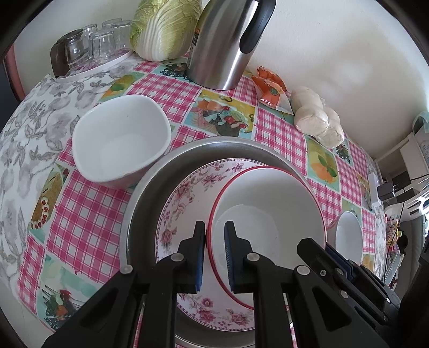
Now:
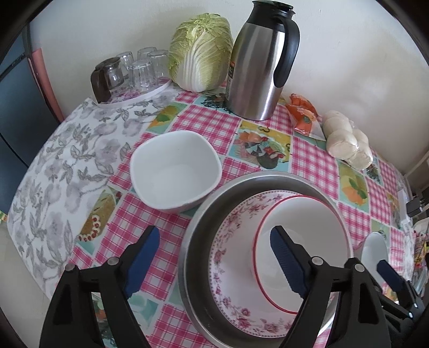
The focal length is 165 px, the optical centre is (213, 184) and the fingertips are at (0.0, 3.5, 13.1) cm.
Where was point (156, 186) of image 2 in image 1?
[100, 158]
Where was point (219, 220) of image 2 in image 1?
[167, 193]
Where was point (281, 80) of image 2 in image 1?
[248, 46]
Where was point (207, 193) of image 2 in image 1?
[152, 161]
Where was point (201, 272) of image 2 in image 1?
[148, 256]
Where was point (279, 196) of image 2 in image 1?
[240, 166]
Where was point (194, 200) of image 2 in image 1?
[137, 170]
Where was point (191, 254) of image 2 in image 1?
[133, 235]
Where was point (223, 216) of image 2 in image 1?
[171, 188]
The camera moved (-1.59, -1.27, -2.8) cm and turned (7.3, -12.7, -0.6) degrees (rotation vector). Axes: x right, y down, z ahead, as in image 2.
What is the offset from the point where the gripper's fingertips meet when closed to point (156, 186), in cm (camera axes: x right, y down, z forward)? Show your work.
Same point in image 1: (100, 158)
Lens distortion: too large to triangulate
Depth ≈ 24.4 cm
Right of the camera ≈ -8.9 cm
Down from the camera ≈ 0.4 cm
From the fingertips = (right, down, depth) - fingertips = (-8.9, 0.4, 24.4) - (0.0, 3.5, 13.1) = (-8.9, -3.1, 11.3) cm
Would closing now pinch that exact spot? no
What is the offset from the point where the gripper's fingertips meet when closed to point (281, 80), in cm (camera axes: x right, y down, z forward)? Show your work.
Same point in image 1: (248, 46)
Lens distortion: too large to triangulate
Depth ≈ 21.5 cm
Right of the camera ≈ 11.1 cm
Down from the camera ≈ -16.9 cm
From the fingertips = (right, down, depth) - fingertips = (11.1, -16.9, 21.5) - (0.0, 3.5, 13.1) = (11.1, -20.4, 8.4) cm
Would closing now pinch that exact spot? no
